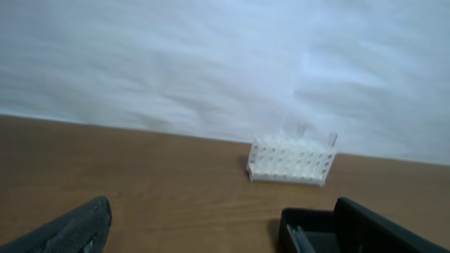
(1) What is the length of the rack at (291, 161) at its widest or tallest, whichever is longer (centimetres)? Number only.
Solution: 18.8
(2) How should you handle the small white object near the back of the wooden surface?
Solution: Grip it gently by its sides and lift it slowly so it doesn't tip over.
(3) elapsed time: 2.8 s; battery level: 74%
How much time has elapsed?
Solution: 2.8 s
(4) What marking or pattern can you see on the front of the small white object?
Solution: Rows of small dots
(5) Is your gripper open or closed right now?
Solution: Your gripper is open, with its two dark fingers spread wide apart.
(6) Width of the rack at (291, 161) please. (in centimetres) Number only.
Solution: 10.0
